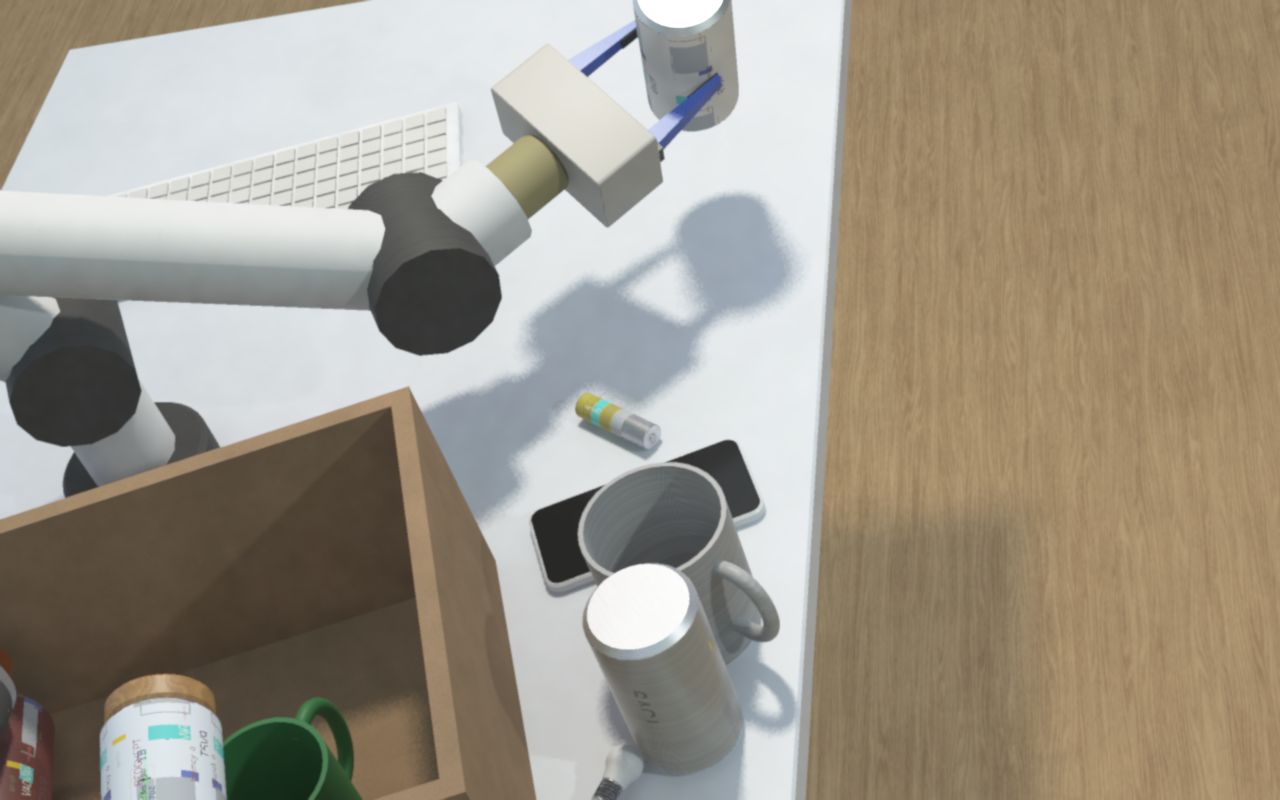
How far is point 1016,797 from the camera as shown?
215.7cm

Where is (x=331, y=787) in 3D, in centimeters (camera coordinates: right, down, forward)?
(-17.0, 21.3, 109.5)

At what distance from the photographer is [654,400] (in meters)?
1.379

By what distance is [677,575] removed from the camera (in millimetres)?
1105

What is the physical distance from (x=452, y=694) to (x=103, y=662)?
36.9 cm

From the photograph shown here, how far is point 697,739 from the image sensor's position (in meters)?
1.134

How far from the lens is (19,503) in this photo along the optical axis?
4.855ft

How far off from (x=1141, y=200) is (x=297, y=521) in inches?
70.20

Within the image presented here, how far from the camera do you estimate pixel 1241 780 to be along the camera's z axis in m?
2.101

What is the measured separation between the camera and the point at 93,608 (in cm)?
126.1

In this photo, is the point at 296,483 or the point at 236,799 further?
the point at 296,483

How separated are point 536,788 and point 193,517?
0.880ft

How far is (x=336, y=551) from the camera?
1265 millimetres

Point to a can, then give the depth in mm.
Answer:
(688,55), 1333 mm

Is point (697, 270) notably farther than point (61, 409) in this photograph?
Yes

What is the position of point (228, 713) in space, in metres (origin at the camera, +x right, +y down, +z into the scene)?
(-0.265, 0.202, 1.281)

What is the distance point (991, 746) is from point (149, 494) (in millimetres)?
1260
